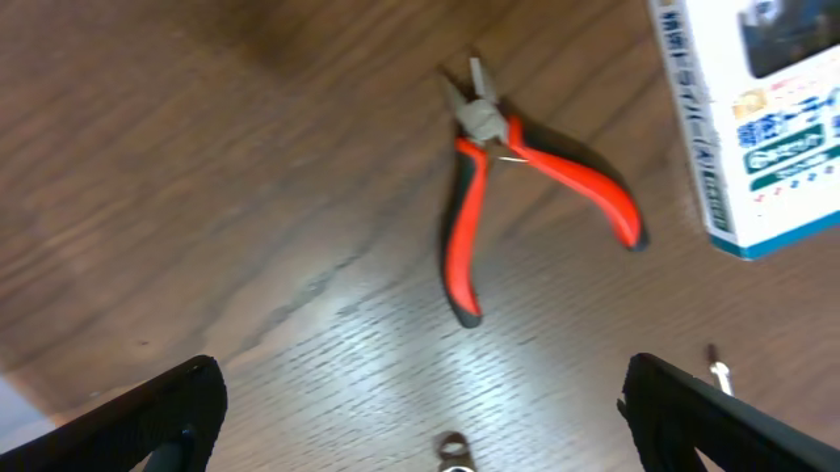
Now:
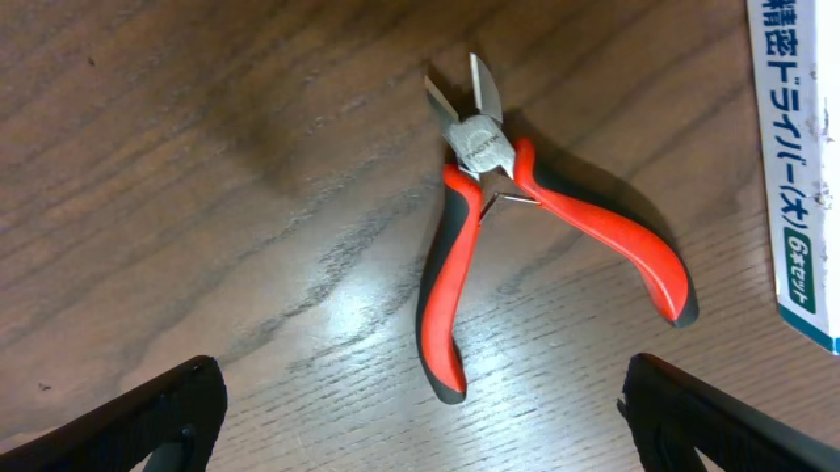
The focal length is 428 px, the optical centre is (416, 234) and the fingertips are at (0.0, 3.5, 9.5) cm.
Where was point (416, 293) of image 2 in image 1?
[438, 245]
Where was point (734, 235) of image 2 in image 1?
[669, 183]
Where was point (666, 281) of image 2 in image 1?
[624, 216]
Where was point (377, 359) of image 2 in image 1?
[409, 302]
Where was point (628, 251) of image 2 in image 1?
[594, 193]
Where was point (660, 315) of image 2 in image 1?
[622, 244]
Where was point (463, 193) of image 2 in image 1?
[472, 155]
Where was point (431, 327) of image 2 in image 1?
[453, 265]
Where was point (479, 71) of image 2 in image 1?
[480, 68]
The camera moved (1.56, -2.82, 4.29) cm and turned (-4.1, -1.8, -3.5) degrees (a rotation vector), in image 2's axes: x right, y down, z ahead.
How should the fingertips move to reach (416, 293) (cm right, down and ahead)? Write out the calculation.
Match in image 1: (438, 245)
Lens distortion: small
With the camera's turn undone = (438, 245) rotated by (4.1, 1.8, 3.5) degrees = (452, 216)
Shift in y = 216 - 293 = -77 px
Pixels from centre = 216 - 234 = -18 px
Depth = (focal length * move down - pixels from centre * move ahead) / shift = (428 * (-2.82) - (-18) * 4.29) / (-77) = (-1206.96 - (-77.22)) / (-77) = -1129.74 / (-77) = 14.7 cm
Right of the camera = (x - centre x) * depth / focal length = (416 - 416) * 14.7 / 428 = 0.0 cm
Down from the camera = (y - centre y) * depth / focal length = (293 - 234) * 14.7 / 428 = 2.0 cm
Offset = (right, down, depth) - fingertips = (0.0, 2.0, 14.7) - (0.0, 3.5, 9.5) = (0.0, -1.5, 5.2) cm
Would the fingertips close on that exact spot? no
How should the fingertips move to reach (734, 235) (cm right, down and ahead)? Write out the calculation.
Match in image 1: (669, 183)
Lens distortion: small
With the camera's turn undone = (669, 183) rotated by (4.1, 1.8, 3.5) degrees = (694, 167)
Shift in y = 167 - 235 = -68 px
Pixels from centre = 167 - 234 = -67 px
Depth = (focal length * move down - pixels from centre * move ahead) / shift = (428 * (-2.82) - (-67) * 4.29) / (-68) = (-1206.96 - (-287.43)) / (-68) = -919.53 / (-68) = 13.5 cm
Right of the camera ≈ 10.2 cm
Down from the camera ≈ 0.0 cm
Offset = (right, down, depth) - fingertips = (10.2, 0.0, 13.5) - (0.0, 3.5, 9.5) = (10.2, -3.5, 4.0) cm
Would the fingertips close on that exact spot? no
